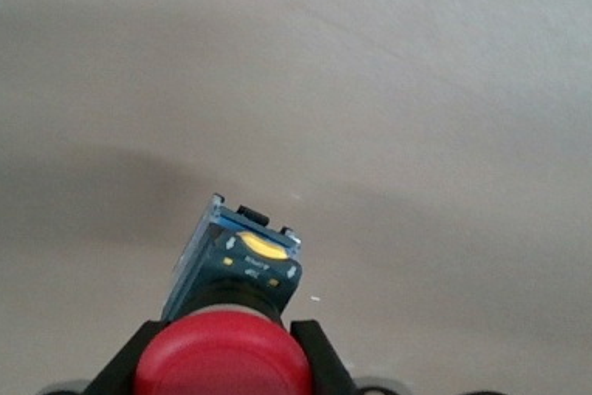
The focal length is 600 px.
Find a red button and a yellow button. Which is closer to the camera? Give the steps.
Red button: pixel (222, 381), depth ≈ 12.5 cm
Yellow button: pixel (262, 248), depth ≈ 16.3 cm
Comparison: 12.5 < 16.3
Closer: red button
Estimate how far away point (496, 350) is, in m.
0.289
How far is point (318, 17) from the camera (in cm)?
25.4
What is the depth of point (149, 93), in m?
0.258
